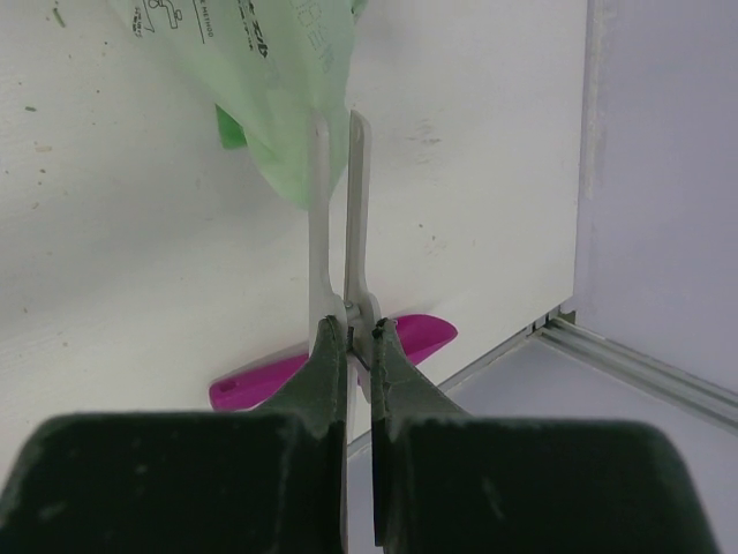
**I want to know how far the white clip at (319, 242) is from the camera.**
15.5 centimeters

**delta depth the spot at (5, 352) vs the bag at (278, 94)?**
10.0 centimeters

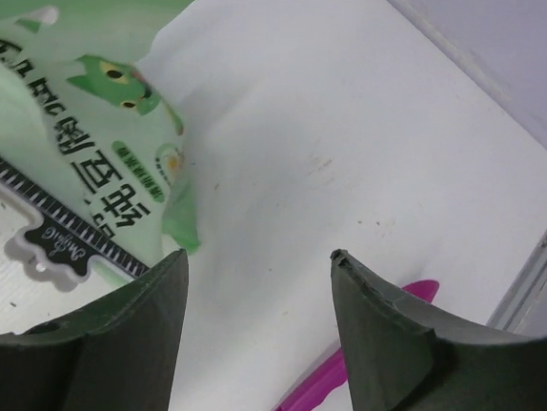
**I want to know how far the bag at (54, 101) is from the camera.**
25.3 centimeters

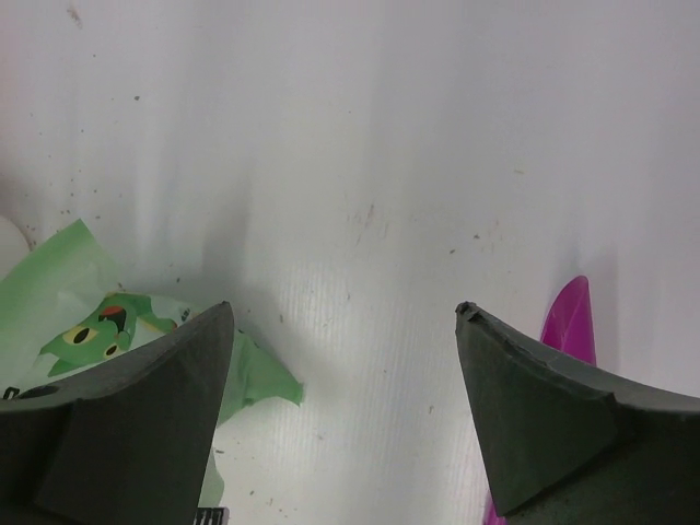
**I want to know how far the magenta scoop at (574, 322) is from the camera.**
28.2 centimeters

